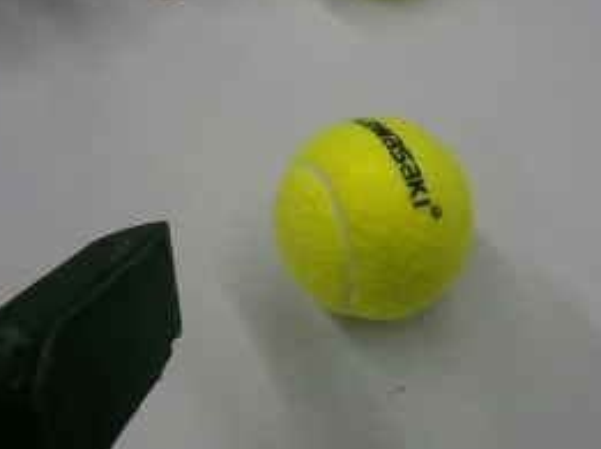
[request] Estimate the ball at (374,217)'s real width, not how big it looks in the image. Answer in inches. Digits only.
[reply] 2.4
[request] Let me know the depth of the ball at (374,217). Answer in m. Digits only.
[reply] 0.137
